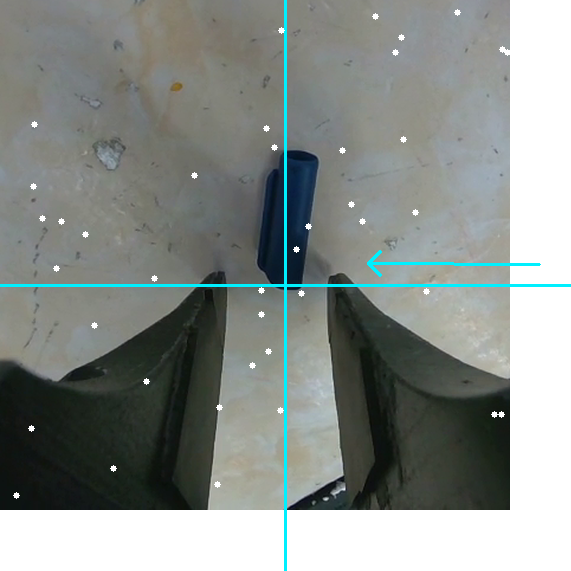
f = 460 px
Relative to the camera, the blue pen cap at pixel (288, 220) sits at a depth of 13.5 cm.
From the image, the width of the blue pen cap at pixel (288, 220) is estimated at 1.5 cm.
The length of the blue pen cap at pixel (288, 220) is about 4.3 cm.
